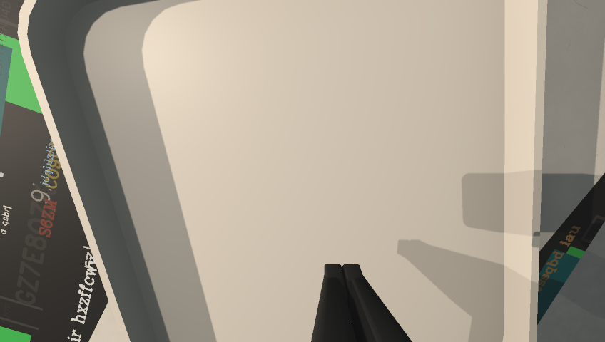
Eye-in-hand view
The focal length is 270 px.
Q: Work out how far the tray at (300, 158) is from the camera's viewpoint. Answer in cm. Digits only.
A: 18.2
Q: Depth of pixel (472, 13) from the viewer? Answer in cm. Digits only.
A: 16.4
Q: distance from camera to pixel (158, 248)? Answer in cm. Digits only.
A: 19.6
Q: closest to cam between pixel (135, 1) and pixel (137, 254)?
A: pixel (135, 1)
